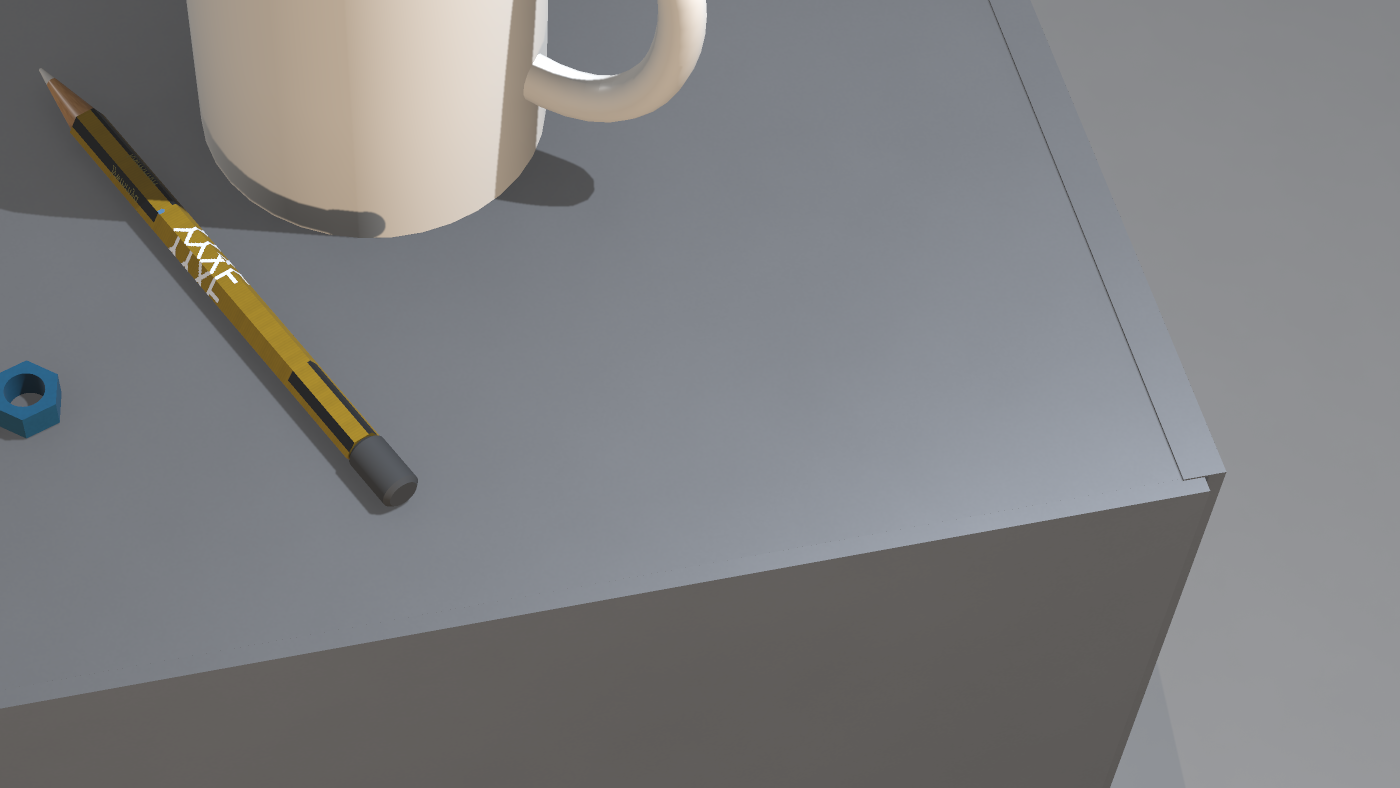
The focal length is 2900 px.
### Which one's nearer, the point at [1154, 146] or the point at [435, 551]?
It's the point at [435, 551].

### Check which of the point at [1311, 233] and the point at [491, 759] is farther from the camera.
The point at [1311, 233] is the farther one.

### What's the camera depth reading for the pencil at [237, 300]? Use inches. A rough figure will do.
That's 24 inches.

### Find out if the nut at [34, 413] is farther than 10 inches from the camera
yes

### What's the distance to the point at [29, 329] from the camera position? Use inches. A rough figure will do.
Its depth is about 24 inches.

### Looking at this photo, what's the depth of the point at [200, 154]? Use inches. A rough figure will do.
It's roughly 25 inches from the lens.

